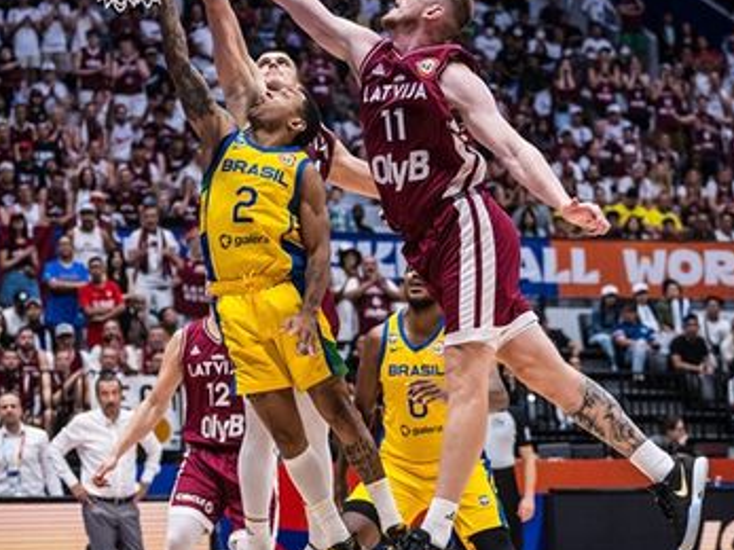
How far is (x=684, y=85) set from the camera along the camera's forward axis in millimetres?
29331

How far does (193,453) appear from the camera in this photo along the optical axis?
11.0 meters

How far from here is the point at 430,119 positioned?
7580mm

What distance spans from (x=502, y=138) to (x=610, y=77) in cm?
2180

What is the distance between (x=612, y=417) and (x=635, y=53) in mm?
23797

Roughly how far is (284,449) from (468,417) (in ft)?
3.89

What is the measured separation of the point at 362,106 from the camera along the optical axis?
25.5ft

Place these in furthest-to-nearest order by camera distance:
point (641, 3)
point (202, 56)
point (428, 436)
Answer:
1. point (641, 3)
2. point (202, 56)
3. point (428, 436)

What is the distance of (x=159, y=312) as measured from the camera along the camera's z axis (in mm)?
19342

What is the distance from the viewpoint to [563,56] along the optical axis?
96.2 feet

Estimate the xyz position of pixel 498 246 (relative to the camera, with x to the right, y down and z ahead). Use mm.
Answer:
(591, -129, 7568)

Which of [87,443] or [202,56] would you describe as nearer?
[87,443]

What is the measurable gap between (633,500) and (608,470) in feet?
10.7

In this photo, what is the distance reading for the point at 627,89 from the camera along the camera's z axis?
28.7 meters

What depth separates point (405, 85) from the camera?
7621 millimetres

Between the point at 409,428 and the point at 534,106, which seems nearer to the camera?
the point at 409,428

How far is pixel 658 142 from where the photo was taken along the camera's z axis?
89.9 ft

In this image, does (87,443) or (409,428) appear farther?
(87,443)

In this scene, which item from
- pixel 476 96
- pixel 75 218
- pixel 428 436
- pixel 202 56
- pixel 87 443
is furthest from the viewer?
pixel 202 56

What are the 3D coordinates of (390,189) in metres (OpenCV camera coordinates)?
(0.11, -0.40, 7.74)

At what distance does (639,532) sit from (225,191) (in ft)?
30.0

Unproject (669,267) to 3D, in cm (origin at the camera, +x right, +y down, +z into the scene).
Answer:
(423, -10, 2352)

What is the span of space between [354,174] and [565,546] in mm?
8033
